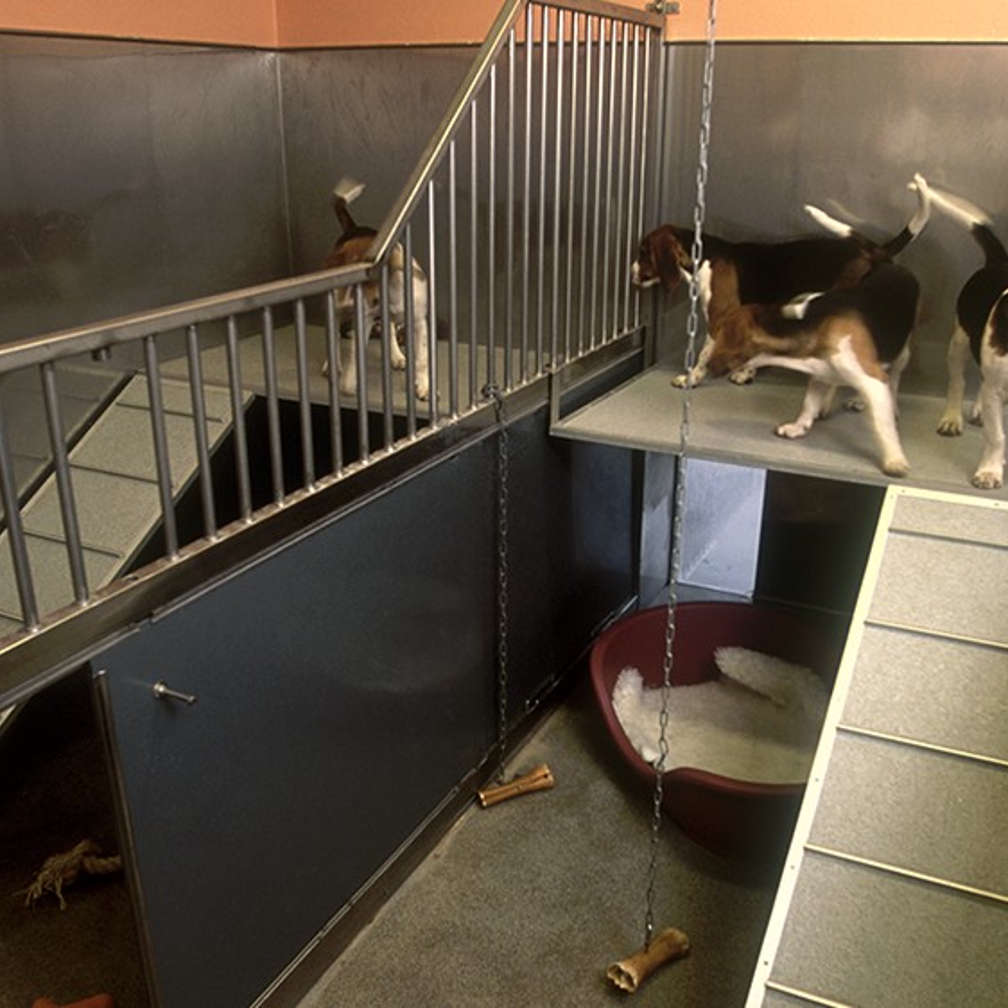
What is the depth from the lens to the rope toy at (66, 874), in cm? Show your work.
Opposite edges: (27, 905), (113, 851)
Physical size across the view ≈ 22.9 cm
Size in pixels = √((113 − 27)² + (905 − 851)²) = 102 px
Focal length ≈ 1040 px
Depth = focal length × physical size / size in pixels = 1040 × 22.9 / 102 = 233.5 cm
